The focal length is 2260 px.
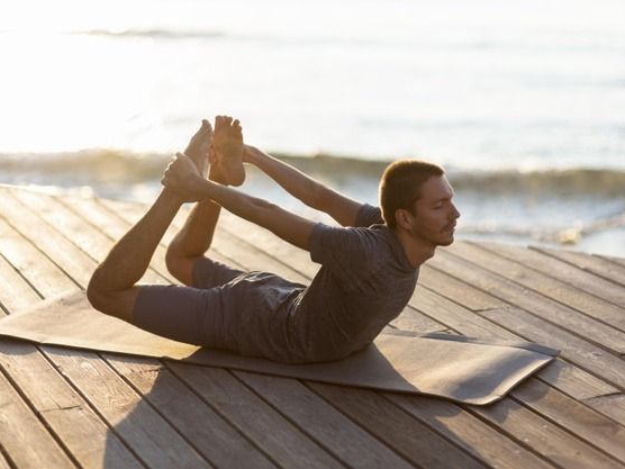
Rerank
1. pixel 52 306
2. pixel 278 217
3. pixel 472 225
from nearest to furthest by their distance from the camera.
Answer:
1. pixel 278 217
2. pixel 52 306
3. pixel 472 225

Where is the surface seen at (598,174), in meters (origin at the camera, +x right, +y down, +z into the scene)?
(2.45, -0.51, 19.36)

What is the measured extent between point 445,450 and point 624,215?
34.4 feet

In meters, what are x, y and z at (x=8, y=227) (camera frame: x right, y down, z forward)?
(-1.36, -0.03, 10.13)

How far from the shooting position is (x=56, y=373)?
21.9ft

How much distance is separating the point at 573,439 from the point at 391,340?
141cm

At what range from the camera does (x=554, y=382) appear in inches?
263

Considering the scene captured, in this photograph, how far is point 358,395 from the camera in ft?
21.1

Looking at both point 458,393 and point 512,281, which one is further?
point 512,281

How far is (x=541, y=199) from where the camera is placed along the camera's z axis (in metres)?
17.9

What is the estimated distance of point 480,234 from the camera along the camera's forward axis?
46.2 feet

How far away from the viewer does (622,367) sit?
23.0 feet

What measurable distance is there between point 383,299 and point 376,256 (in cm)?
17

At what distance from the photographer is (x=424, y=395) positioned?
21.0 feet

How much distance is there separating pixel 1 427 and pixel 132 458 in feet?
1.69

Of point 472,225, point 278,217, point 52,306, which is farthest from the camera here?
point 472,225

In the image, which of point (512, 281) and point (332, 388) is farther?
point (512, 281)

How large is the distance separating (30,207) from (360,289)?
482 cm

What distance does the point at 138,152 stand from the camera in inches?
770

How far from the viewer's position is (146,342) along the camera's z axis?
7.15 m

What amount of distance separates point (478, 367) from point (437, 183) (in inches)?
29.3

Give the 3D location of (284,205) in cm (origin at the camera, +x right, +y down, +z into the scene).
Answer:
(-18, -19, 1503)

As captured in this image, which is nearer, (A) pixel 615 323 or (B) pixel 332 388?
(B) pixel 332 388
